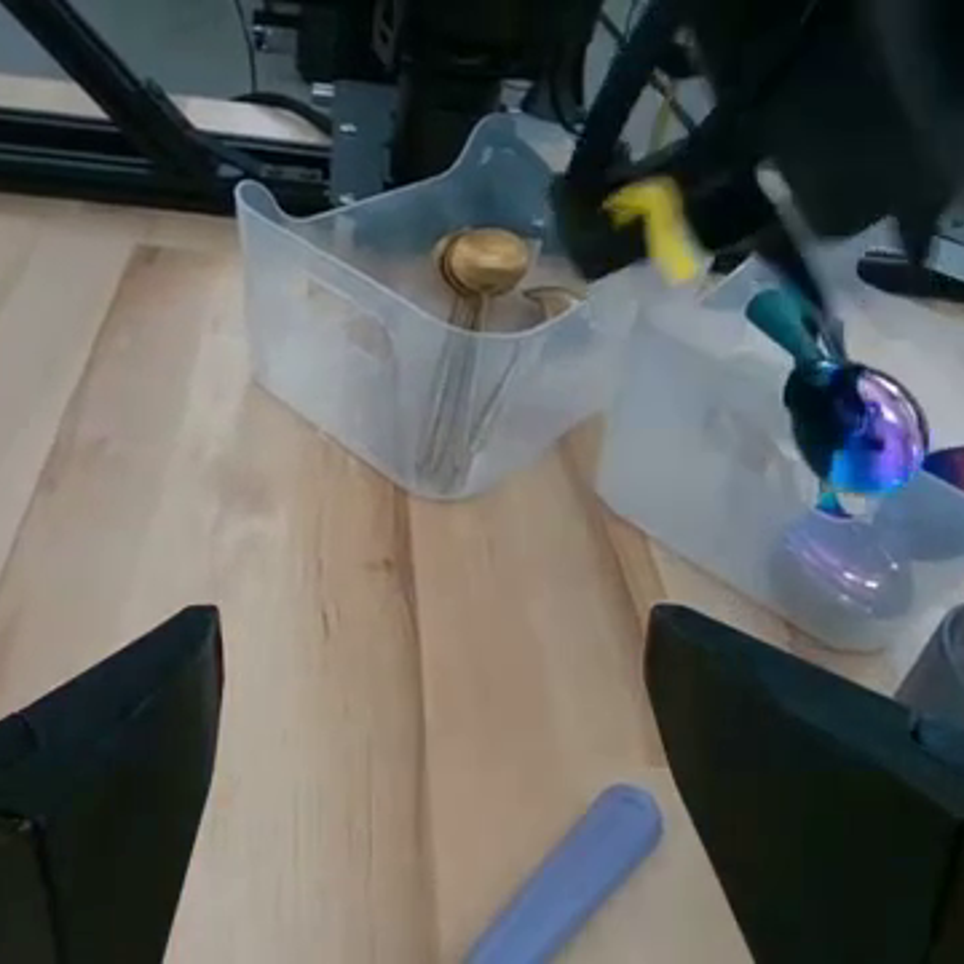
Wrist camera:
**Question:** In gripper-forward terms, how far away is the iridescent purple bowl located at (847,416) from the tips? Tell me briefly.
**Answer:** Looks like 156 mm.

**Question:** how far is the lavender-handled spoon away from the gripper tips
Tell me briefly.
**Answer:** approx 152 mm

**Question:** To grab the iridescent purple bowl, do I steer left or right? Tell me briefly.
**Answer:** Should be right.

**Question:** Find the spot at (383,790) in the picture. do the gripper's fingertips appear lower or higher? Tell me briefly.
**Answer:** In the picture, the gripper's fingertips appear higher than the spot at (383,790).

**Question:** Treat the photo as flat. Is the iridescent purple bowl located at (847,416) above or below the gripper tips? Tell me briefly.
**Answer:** In the photo, the iridescent purple bowl located at (847,416) is above the gripper tips.

